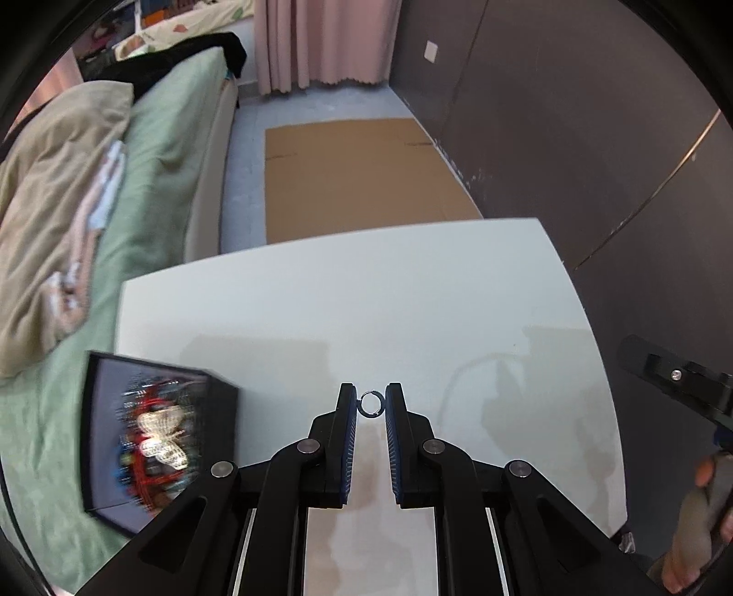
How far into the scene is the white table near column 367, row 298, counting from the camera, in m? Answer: I'd estimate 0.214 meters.
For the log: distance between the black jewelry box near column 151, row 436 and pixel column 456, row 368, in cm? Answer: They're about 21.7 centimeters apart.
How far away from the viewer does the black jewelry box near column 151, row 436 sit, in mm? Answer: The depth is 126 millimeters.
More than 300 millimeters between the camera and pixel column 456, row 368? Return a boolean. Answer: false
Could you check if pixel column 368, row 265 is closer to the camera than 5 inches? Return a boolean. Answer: false
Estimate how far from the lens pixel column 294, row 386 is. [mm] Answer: About 185 millimeters from the camera.
